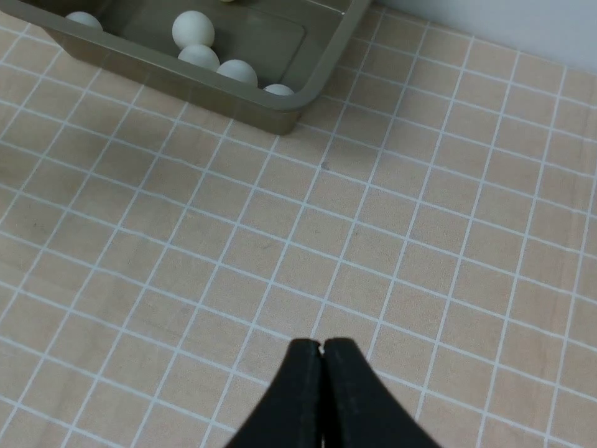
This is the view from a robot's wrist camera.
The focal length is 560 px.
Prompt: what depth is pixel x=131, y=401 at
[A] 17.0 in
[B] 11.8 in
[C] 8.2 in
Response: A

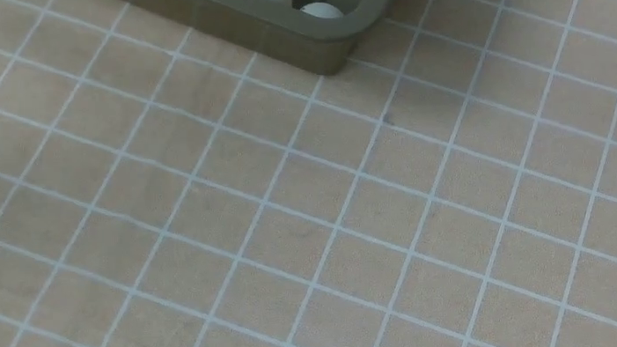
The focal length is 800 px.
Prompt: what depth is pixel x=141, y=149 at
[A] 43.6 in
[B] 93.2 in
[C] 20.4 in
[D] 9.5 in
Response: C

